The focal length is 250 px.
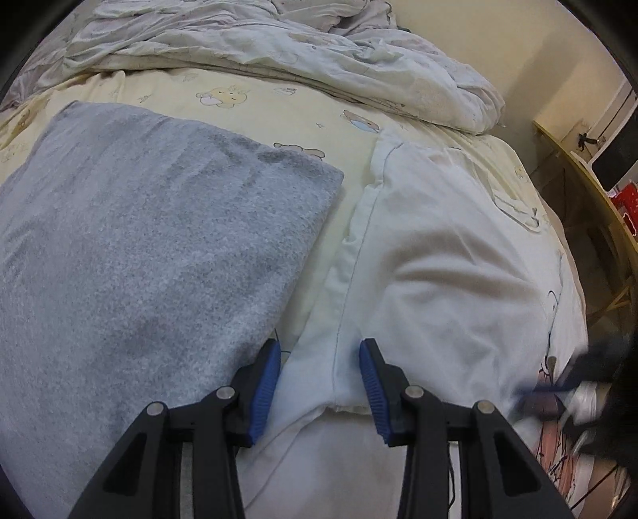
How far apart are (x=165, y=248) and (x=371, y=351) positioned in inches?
4.50

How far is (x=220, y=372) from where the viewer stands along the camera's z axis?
94 mm

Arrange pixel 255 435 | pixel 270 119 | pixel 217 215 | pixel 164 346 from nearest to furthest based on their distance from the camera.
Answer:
pixel 255 435 → pixel 164 346 → pixel 217 215 → pixel 270 119

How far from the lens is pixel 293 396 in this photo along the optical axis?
10.2cm

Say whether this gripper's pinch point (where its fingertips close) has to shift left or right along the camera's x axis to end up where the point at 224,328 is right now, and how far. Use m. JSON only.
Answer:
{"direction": "left", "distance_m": 0.043}

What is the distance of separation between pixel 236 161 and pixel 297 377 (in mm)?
141

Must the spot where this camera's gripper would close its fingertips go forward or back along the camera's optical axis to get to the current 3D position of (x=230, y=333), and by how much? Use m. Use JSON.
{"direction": "back", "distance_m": 0.029}

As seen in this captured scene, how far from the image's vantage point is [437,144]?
31.2 cm

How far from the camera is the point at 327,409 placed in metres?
0.107

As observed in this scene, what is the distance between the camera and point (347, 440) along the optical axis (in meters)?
0.102

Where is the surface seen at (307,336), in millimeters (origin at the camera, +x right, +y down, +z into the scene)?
(-6, 32, 120)

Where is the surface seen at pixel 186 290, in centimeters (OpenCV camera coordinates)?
(-6.2, 0.8, 10.2)

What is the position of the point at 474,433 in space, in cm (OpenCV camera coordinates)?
(5.0, 5.1, 5.4)

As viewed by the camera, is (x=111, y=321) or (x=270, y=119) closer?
(x=111, y=321)

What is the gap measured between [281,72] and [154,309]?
35.1 centimetres

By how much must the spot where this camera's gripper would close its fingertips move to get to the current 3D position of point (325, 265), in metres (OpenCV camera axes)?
(0.003, -0.039, 0.015)

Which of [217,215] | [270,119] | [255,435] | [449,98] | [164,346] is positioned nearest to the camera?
[255,435]

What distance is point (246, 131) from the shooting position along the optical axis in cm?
19.1

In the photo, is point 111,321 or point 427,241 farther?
point 427,241

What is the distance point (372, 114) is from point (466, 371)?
32.8cm

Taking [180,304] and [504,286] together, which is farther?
[504,286]

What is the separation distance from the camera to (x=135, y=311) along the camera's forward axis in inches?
3.54

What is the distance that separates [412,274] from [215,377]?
0.126 meters

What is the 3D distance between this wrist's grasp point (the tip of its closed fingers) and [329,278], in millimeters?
33

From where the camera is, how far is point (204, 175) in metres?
0.136

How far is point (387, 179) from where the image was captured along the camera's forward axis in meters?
0.189

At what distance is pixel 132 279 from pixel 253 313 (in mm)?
65
